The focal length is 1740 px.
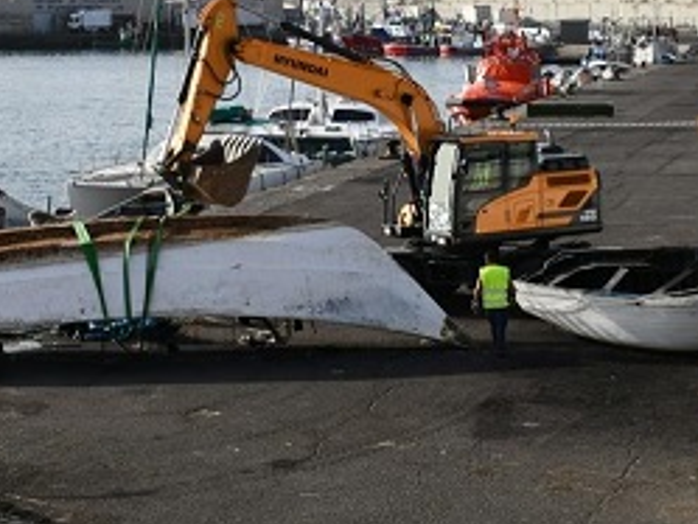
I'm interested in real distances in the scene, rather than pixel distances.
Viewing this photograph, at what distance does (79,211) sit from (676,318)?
18532 millimetres

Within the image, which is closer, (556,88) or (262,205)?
(262,205)

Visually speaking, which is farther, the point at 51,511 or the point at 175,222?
the point at 175,222

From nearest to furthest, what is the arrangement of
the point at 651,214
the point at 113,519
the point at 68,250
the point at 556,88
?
the point at 113,519, the point at 68,250, the point at 651,214, the point at 556,88

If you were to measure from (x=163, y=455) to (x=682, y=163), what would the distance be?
2727cm

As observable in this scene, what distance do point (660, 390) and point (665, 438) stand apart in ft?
6.21

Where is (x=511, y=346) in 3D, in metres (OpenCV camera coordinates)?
(1.93, 1.00, 20.63)

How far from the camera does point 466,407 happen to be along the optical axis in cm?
1773

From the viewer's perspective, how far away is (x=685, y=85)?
246ft

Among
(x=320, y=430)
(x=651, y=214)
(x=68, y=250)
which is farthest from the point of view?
(x=651, y=214)

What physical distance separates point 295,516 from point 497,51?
5577 centimetres

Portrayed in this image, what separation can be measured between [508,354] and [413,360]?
1.13 meters

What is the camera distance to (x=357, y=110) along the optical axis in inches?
2144

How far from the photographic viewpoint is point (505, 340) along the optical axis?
2084 cm

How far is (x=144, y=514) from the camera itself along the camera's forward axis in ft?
47.8

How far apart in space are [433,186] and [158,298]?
501 cm

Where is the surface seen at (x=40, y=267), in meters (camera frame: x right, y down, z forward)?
(-3.49, 0.06, 19.96)

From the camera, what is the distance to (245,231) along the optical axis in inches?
800

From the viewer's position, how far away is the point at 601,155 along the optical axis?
43.9m

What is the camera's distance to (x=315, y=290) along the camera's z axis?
20388mm

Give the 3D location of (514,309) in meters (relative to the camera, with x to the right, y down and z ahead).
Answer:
(2.16, 0.62, 22.70)

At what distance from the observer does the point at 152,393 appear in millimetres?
18632

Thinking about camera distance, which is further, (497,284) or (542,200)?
(542,200)
